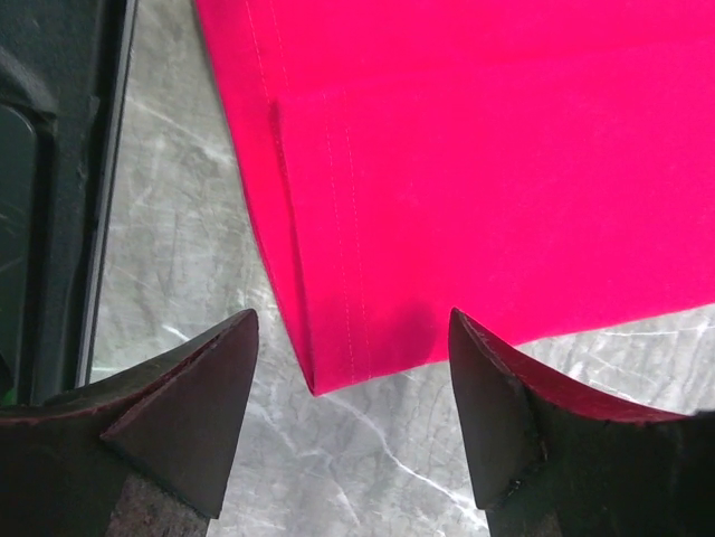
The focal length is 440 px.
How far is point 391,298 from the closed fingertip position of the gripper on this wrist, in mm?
24

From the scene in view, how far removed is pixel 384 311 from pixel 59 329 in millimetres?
118

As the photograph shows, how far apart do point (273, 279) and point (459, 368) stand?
73 millimetres

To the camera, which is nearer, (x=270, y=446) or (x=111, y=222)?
(x=111, y=222)

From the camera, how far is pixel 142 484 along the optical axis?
0.244ft

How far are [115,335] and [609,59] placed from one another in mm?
201

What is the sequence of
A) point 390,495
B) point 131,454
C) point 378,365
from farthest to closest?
point 390,495
point 378,365
point 131,454

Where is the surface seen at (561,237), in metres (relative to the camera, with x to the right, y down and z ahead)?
(0.075, -0.011, 0.168)

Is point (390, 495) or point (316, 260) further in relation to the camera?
point (390, 495)

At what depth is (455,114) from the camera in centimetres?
14.9

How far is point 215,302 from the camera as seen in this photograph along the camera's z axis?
0.528 feet

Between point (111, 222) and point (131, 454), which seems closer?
point (131, 454)

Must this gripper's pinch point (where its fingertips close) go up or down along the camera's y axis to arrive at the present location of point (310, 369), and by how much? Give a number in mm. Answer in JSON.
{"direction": "down", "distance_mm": 22}

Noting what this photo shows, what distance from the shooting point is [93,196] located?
0.473 ft

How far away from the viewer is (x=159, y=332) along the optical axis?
162mm

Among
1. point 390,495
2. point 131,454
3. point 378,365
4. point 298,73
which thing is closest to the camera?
point 131,454

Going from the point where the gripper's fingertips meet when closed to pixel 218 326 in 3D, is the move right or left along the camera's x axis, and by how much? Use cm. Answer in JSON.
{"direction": "left", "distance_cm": 3.8}

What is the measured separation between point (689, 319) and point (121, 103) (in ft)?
0.777

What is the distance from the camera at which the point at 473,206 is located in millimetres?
160

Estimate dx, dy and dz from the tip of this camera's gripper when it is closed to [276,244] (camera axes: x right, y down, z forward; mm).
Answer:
(-26, -26, 6)

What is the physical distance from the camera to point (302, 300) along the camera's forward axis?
162 millimetres

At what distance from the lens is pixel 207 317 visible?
0.533 feet

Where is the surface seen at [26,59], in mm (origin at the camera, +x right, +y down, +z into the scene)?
(-101, -61, 129)

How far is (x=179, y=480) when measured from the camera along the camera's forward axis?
88mm

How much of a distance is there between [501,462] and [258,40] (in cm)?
13.3

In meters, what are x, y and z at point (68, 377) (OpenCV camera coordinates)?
(-0.111, 0.042, 0.163)

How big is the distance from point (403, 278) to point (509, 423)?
0.088 meters
